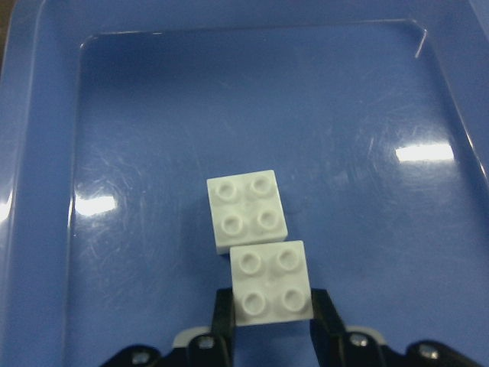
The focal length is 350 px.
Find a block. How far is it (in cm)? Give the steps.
Position in the image: (270, 278)
Endpoints: (266, 244), (275, 321)
Span in pixels = √((275 − 266)² + (321 − 244)²) = 78 px
Physical span ≈ 3.0 cm
Distance = focal length × physical span ÷ span in pixels = 350 × 3.0 ÷ 78 = 13.5 cm
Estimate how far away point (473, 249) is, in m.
0.175
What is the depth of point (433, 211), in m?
0.182
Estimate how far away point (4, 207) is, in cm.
14.0
